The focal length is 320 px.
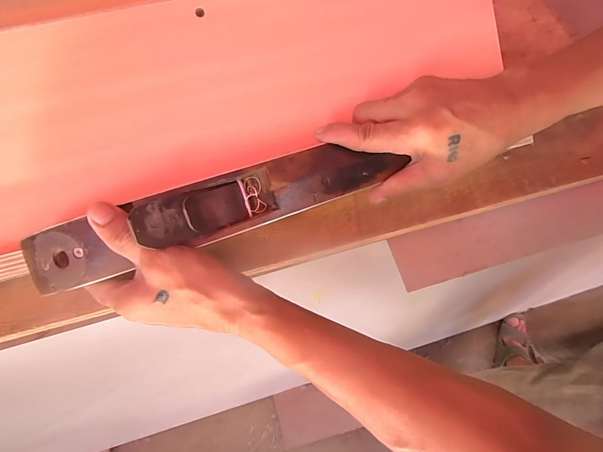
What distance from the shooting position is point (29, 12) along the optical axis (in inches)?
17.07

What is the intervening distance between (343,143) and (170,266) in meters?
0.16

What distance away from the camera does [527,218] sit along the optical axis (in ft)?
1.25

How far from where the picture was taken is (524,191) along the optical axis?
35.1cm

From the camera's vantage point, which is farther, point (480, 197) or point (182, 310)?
point (480, 197)

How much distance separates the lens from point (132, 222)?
212mm

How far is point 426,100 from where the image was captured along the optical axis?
0.24 m

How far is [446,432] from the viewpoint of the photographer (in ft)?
0.68

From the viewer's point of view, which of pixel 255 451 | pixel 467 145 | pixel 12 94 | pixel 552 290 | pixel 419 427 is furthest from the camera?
pixel 552 290

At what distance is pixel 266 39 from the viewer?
298 mm

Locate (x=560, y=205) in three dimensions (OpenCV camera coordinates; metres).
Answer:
(0.311, -0.025, 0.381)

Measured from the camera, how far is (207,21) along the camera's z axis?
28.7 cm

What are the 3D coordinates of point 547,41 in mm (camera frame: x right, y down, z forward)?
(334, -251, 431)

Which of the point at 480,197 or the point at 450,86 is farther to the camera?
the point at 480,197

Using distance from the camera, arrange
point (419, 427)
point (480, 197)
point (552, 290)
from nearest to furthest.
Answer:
point (419, 427)
point (480, 197)
point (552, 290)

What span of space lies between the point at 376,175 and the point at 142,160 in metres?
0.21

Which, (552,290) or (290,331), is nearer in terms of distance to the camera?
(290,331)

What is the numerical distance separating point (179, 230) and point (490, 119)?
0.797ft

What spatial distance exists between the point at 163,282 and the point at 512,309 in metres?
1.24

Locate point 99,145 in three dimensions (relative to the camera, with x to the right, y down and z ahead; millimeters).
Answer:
(-181, -72, 285)

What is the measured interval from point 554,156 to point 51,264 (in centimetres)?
51.6

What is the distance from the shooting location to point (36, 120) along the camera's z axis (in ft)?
0.91

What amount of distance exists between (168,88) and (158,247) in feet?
0.52
